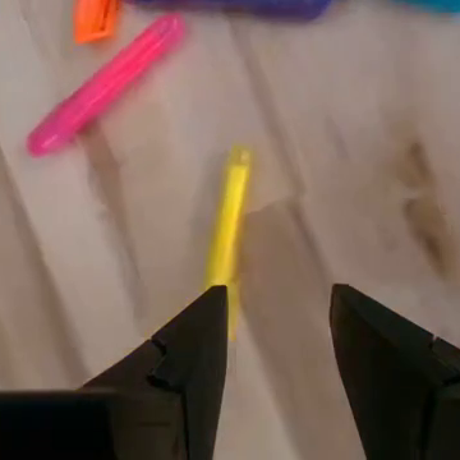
The lateral move that lines the hand up with the yellow marker is 2.0 cm to the left.
Judging by eye, the yellow marker is 17.0 cm from the camera.
